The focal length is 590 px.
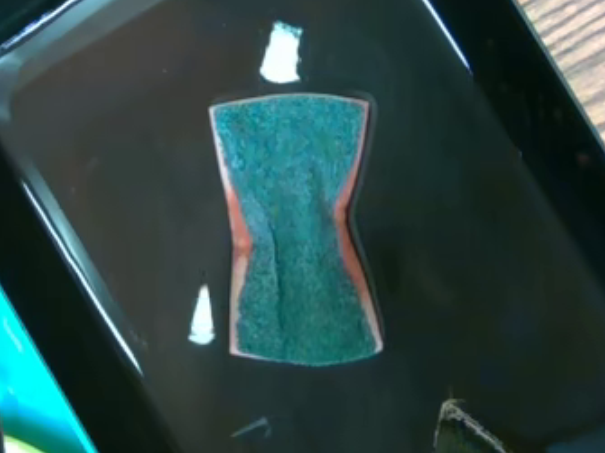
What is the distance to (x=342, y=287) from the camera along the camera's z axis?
0.722ft

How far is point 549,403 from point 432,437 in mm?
43

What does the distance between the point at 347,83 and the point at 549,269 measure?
0.320 ft

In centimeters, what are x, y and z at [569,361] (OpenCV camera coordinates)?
(9.4, 4.8, 22.5)

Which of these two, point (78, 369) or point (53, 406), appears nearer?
point (78, 369)

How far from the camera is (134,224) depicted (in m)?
0.225

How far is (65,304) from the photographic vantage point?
8.45 inches

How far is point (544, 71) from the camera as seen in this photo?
0.597ft

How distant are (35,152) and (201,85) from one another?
0.073 m

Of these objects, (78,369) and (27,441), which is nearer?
(78,369)

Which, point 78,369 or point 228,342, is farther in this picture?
point 228,342

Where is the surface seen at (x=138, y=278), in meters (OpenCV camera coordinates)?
(-0.065, 0.021, 0.227)

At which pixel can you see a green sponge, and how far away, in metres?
(302, 228), 0.217 metres

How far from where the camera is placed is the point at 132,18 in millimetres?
217

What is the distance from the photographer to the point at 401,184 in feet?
0.725

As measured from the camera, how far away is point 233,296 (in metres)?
0.225

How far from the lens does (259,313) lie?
0.222 m
